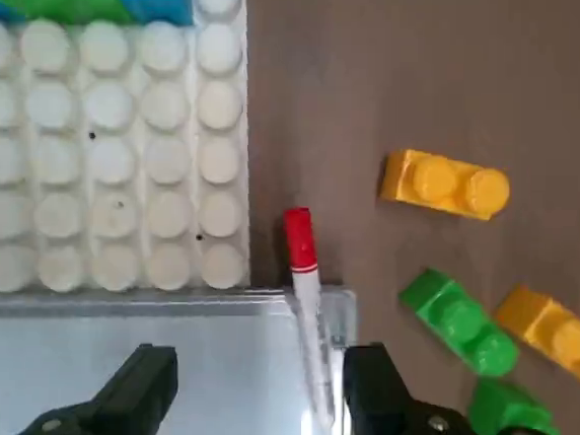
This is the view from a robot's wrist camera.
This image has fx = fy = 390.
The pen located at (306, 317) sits 0.242 metres from the camera.
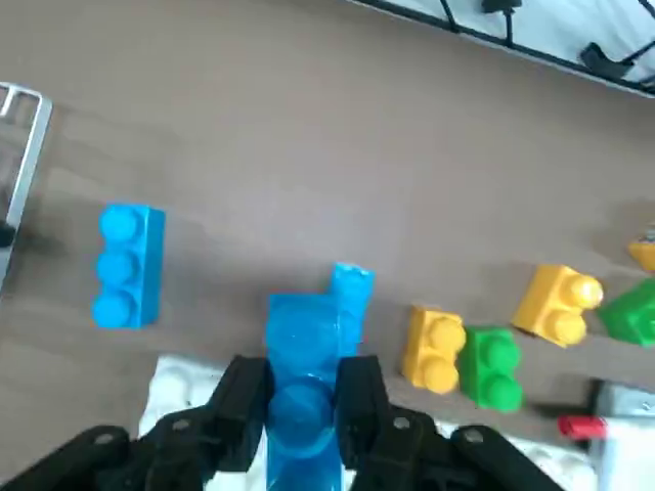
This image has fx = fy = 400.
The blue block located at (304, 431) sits 0.126 metres from the camera.
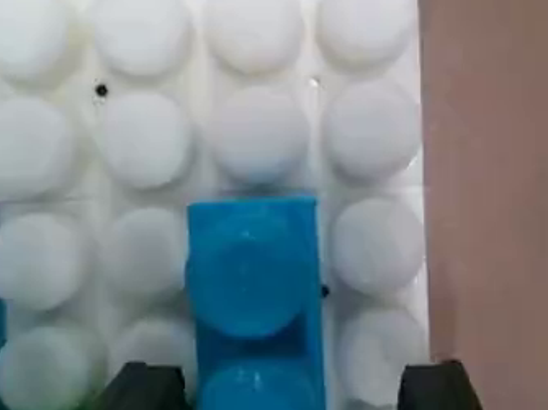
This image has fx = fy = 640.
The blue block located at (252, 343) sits 0.144 metres from the camera.
